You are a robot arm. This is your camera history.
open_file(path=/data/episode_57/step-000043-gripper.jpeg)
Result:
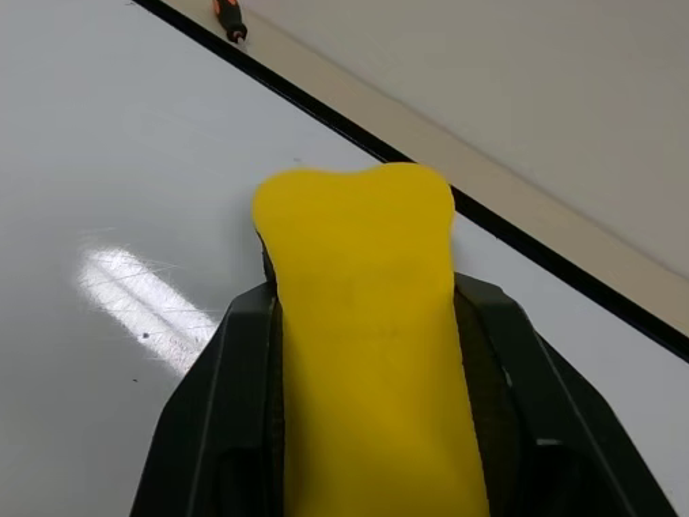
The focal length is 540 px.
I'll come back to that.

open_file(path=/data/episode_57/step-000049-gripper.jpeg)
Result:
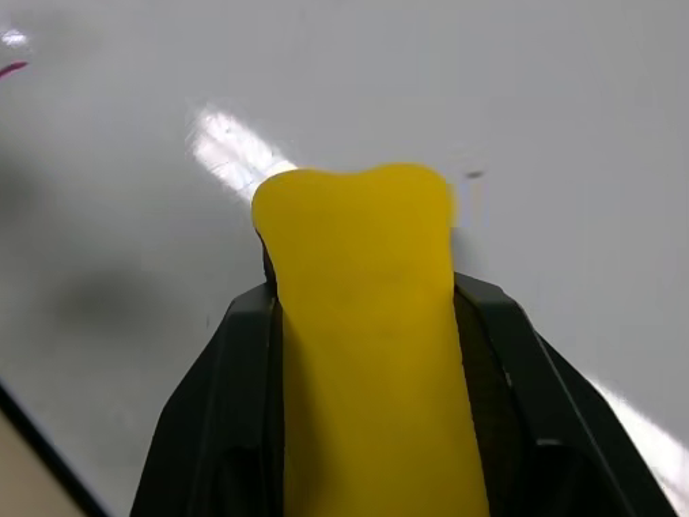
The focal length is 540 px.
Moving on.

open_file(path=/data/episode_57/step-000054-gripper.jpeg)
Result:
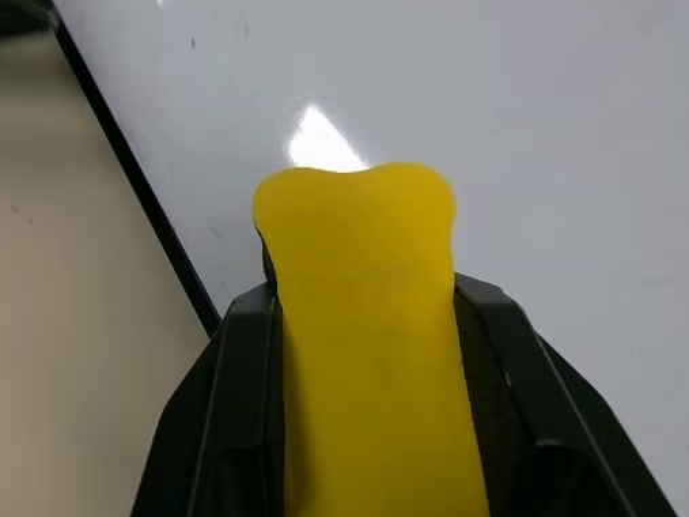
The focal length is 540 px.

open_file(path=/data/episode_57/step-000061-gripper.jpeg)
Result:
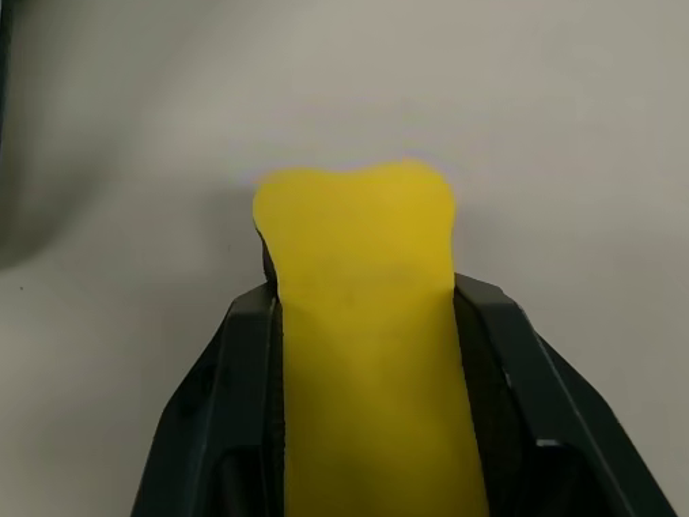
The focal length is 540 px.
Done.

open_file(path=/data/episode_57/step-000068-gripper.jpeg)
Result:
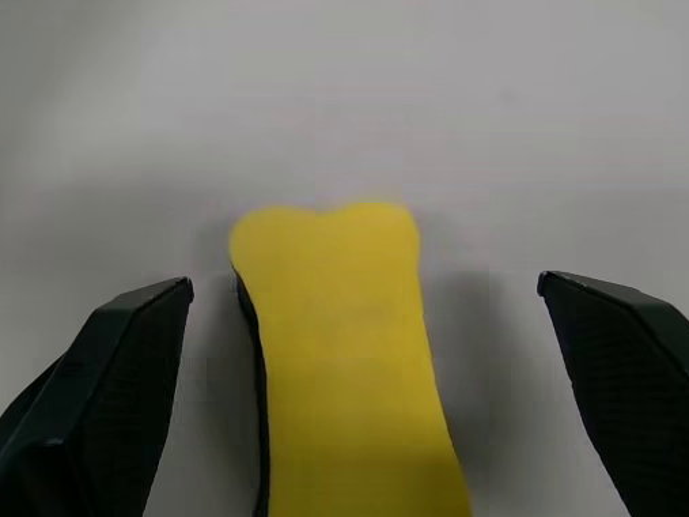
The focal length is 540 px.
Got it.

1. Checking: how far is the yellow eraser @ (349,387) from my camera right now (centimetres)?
About 9.5 centimeters.
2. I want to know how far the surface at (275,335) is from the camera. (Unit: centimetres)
About 9.6 centimeters.
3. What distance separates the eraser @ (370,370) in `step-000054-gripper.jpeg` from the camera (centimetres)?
About 8.1 centimeters.
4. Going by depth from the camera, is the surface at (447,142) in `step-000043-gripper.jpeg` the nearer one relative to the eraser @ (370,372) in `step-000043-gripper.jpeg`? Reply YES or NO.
NO.
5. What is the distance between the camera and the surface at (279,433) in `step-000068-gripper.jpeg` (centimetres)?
About 8.6 centimeters.
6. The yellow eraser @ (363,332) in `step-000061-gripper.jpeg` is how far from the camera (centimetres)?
About 8.5 centimeters.
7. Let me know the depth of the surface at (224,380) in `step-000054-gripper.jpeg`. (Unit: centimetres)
About 6.8 centimeters.
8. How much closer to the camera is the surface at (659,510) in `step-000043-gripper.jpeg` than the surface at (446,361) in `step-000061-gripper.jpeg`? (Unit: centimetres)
2.4 centimeters.
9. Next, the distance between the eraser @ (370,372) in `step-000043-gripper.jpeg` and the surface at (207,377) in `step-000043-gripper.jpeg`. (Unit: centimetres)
About 2.5 centimeters.
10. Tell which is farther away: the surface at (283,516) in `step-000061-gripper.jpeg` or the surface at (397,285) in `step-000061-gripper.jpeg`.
The surface at (397,285) in `step-000061-gripper.jpeg`.
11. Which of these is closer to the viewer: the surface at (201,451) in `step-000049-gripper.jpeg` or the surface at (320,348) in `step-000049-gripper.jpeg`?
The surface at (201,451) in `step-000049-gripper.jpeg`.
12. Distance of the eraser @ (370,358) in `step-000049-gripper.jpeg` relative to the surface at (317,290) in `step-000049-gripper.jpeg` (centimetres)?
About 1.4 centimeters.
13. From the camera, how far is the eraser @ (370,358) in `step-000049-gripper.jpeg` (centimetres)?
About 8.5 centimeters.
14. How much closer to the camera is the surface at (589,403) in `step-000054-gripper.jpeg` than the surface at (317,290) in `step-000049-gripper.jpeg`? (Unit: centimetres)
2.2 centimeters.
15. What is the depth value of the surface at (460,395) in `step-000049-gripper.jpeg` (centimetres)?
About 8.3 centimeters.
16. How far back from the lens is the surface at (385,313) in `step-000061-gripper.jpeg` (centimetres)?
About 8.7 centimeters.
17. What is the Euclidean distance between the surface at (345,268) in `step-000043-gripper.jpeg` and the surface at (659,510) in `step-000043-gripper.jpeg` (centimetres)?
About 5.2 centimeters.
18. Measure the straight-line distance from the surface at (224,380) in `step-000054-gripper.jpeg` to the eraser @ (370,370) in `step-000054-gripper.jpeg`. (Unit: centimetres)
About 2.4 centimeters.
